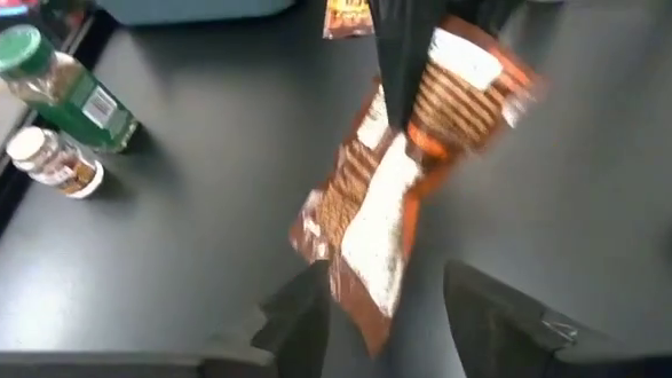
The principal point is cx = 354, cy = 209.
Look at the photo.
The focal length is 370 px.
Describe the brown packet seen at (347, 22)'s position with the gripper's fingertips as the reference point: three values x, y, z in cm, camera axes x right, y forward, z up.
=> (-1.8, 27.4, 21.3)
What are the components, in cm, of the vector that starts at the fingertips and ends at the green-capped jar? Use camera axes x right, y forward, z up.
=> (-25.0, 17.7, 12.1)
